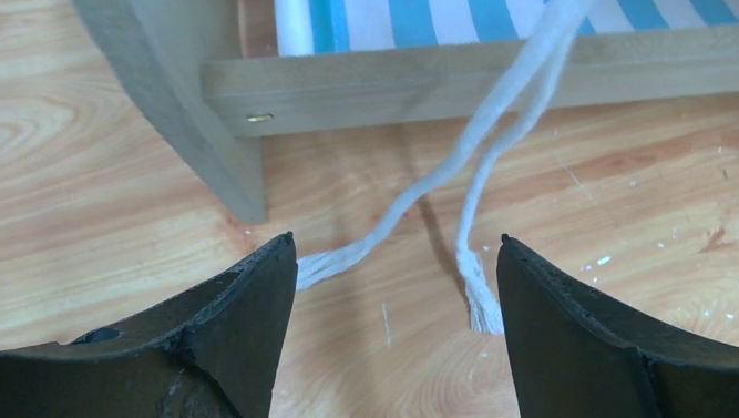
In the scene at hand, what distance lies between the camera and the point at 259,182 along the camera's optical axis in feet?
0.86

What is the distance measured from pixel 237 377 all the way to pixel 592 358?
67 mm

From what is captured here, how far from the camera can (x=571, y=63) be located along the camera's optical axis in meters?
0.17

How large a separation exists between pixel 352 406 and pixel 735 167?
27.8 centimetres

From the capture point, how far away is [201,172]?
0.19m

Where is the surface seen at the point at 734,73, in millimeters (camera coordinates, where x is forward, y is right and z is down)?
(194, 158, -59)

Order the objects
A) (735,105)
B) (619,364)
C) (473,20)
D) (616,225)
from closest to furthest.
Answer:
(619,364)
(473,20)
(616,225)
(735,105)

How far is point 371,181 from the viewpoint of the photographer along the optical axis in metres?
0.28

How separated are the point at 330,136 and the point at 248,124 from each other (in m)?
0.10

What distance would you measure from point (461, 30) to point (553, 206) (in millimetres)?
125

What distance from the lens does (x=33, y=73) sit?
0.964 ft

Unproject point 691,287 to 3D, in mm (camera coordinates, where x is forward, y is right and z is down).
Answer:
(269, 189, 46)

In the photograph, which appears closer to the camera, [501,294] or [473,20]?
[501,294]

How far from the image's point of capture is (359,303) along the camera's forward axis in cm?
26.3

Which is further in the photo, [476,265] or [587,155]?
[587,155]

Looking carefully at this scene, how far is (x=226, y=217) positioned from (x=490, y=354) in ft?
0.54

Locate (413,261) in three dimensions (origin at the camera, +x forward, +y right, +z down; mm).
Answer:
(270, 25, 29)

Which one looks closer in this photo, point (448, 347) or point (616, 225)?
point (448, 347)

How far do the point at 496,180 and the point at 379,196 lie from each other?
72 millimetres

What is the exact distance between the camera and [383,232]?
0.896 feet

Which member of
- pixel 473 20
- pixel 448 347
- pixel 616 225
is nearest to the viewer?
pixel 473 20

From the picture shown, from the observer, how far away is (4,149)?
28.1 centimetres

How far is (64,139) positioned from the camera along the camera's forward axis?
11.16 inches
